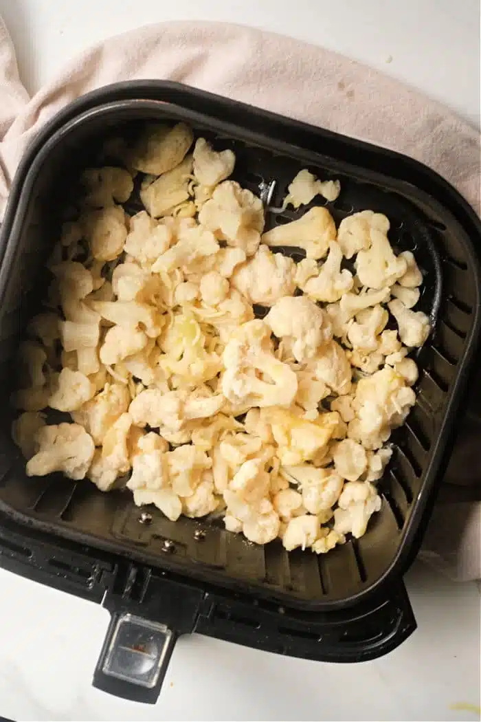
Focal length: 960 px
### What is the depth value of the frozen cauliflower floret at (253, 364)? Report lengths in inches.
20.1 inches

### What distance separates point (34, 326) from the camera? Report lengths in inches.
19.9 inches

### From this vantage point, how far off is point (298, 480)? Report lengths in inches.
20.8 inches

